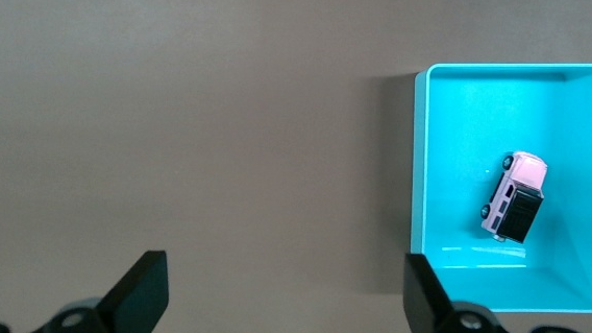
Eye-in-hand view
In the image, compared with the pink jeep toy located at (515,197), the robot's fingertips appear lower.
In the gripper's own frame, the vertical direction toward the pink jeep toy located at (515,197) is down.
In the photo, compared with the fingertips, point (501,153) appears higher.
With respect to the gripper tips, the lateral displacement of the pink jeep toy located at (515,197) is 0.272 m right.
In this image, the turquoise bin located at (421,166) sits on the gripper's right.
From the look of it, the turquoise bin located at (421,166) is 0.476 m from the camera.
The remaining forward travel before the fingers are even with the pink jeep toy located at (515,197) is 0.346 m.
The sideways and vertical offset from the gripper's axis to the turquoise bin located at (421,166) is 0.138 m right and 0.037 m down.
